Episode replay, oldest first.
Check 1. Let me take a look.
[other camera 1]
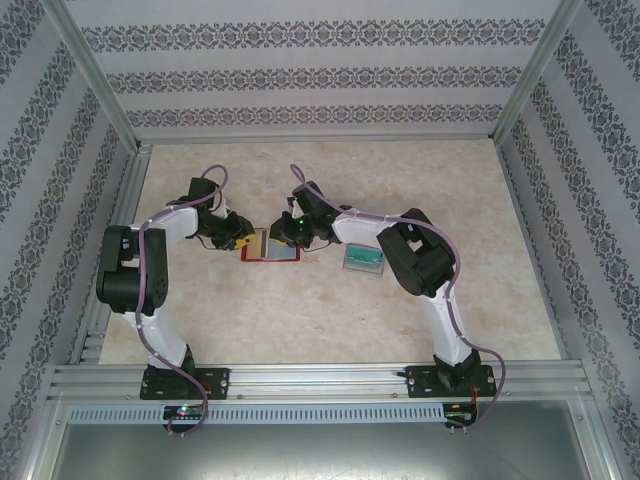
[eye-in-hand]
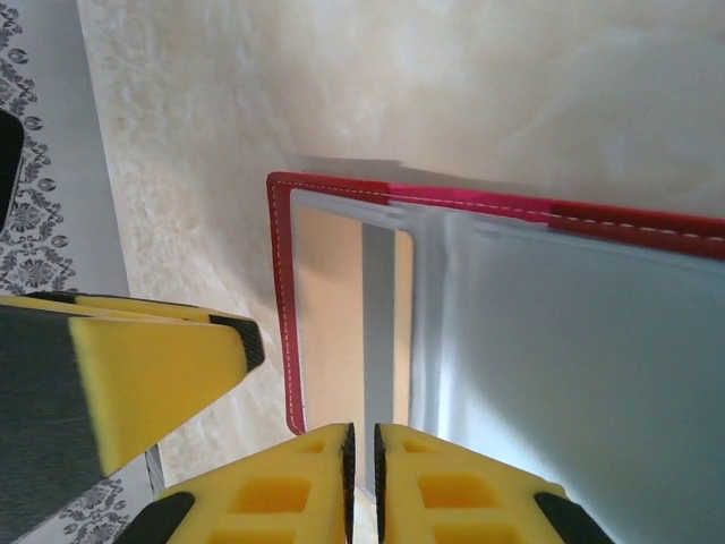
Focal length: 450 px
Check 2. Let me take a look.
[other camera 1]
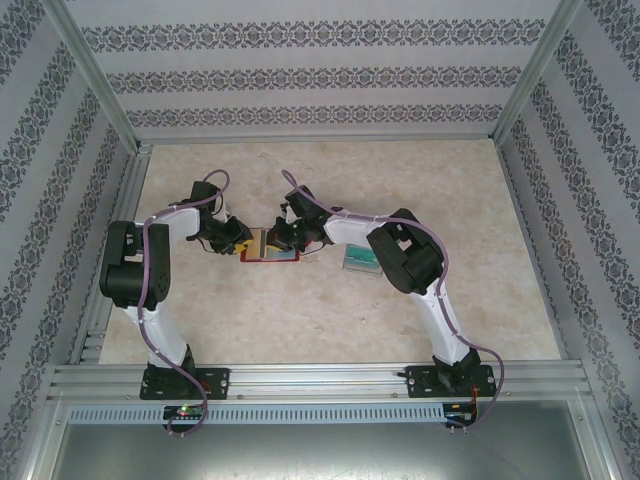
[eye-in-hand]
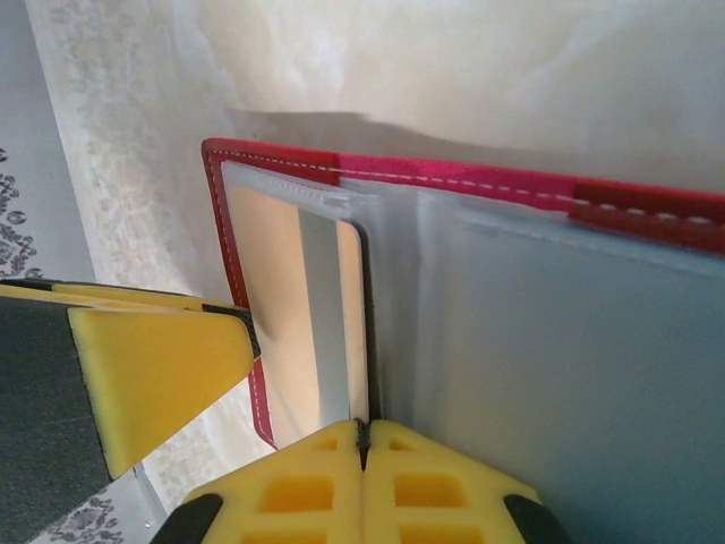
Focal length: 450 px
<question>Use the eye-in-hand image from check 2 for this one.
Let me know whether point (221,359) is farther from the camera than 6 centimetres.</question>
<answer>yes</answer>
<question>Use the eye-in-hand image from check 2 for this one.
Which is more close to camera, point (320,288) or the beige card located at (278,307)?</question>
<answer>Point (320,288) is nearer.</answer>
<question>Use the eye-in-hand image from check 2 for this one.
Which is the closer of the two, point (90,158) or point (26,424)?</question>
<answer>The closer one is point (26,424).</answer>
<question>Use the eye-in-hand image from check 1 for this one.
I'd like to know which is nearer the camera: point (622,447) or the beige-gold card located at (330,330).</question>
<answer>It looks like point (622,447) is nearer.</answer>
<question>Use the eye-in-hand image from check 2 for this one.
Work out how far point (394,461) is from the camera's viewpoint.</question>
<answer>It's roughly 7.3 centimetres from the lens.</answer>
